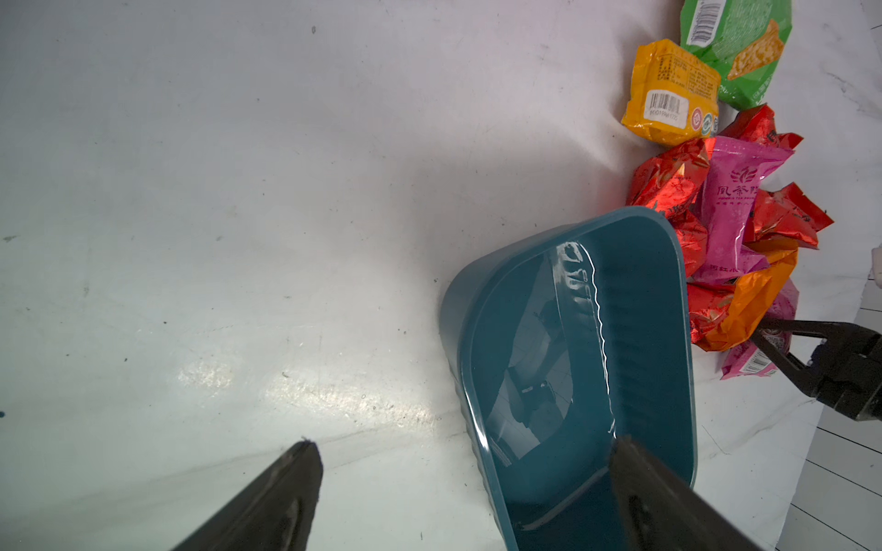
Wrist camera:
How far is the green snack packet @ (736, 33) from where the picture was taken?
Answer: ~22.9 centimeters
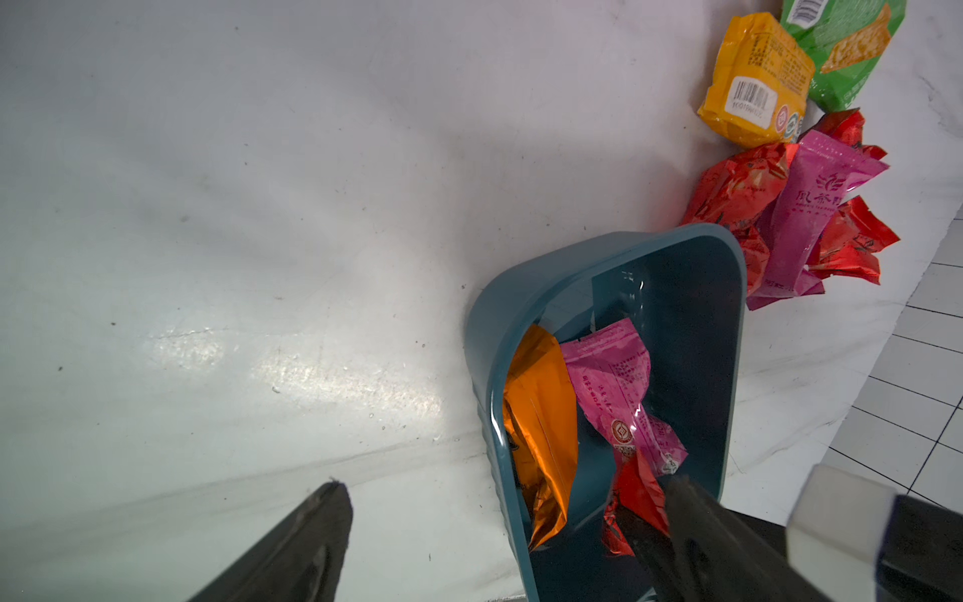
How far is the green snack packet @ (844, 32) from where the picture was taken?
Answer: ~21.7 centimeters
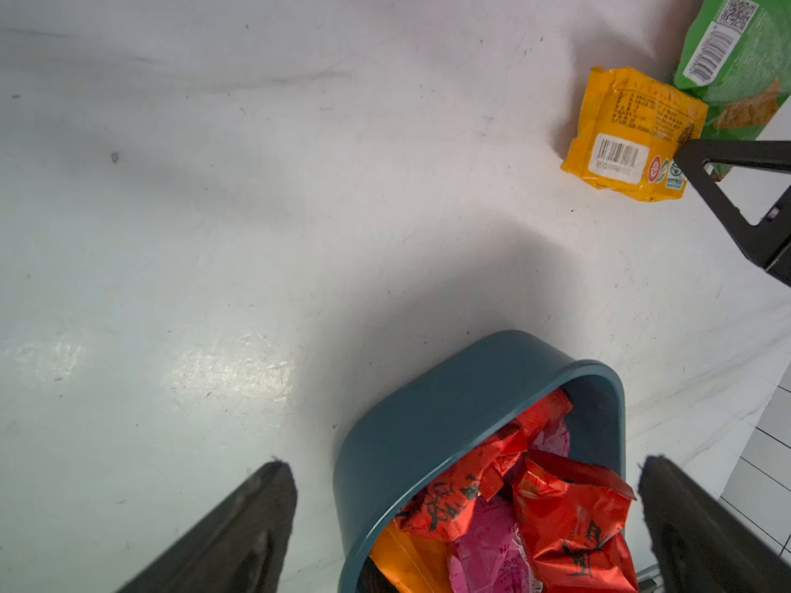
How far is the yellow sachet @ (641, 117) from where the picture was taken?
Answer: ~19.8 centimeters
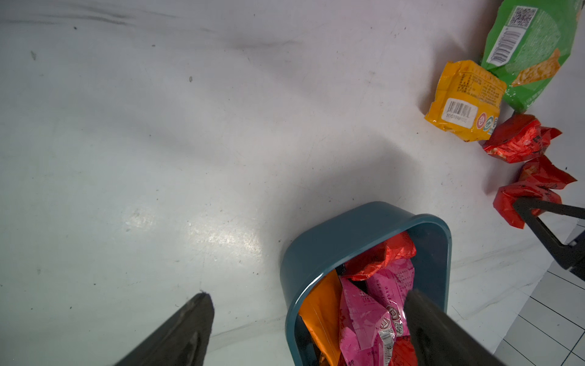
How far is the green snack packet @ (531, 36) from where the picture was taken?
Answer: ~18.4 centimeters
